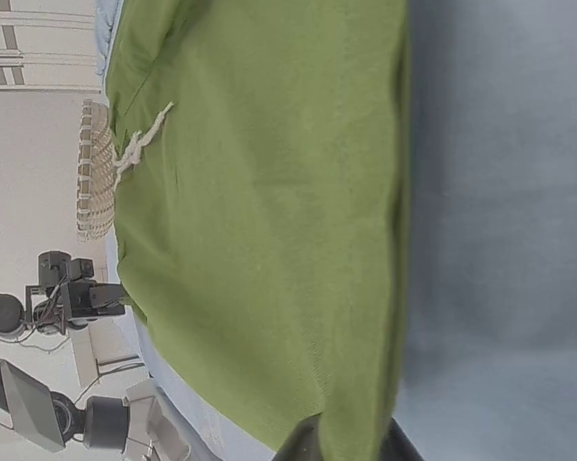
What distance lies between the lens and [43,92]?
87.31 inches

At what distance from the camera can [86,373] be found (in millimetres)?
2824

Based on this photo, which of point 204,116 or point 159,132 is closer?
point 204,116

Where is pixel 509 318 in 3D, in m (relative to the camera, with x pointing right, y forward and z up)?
(0.047, 0.067, -0.019)

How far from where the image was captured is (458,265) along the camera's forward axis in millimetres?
78

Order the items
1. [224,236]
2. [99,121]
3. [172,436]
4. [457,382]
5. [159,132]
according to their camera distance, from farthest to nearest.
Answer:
[99,121] > [172,436] > [159,132] > [224,236] > [457,382]

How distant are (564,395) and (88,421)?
1.954 feet

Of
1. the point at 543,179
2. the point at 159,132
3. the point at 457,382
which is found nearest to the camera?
the point at 543,179

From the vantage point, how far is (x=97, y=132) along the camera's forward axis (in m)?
0.54

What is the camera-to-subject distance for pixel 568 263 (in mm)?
55

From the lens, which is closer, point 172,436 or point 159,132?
point 159,132

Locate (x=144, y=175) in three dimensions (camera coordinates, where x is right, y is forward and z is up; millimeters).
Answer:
(-144, 345, 54)

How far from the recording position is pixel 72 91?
230.2 cm

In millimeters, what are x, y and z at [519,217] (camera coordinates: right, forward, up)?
(47, 64, 3)

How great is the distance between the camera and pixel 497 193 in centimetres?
6.8

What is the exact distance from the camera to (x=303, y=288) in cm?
12.4

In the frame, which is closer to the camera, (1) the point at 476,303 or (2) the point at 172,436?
(1) the point at 476,303

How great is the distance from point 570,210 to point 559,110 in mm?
20

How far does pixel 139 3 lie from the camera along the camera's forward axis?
0.21 m

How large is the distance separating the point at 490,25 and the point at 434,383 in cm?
8.9

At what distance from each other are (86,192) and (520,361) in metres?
0.62

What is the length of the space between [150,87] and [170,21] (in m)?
0.08

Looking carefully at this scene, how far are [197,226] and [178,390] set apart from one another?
0.728 ft
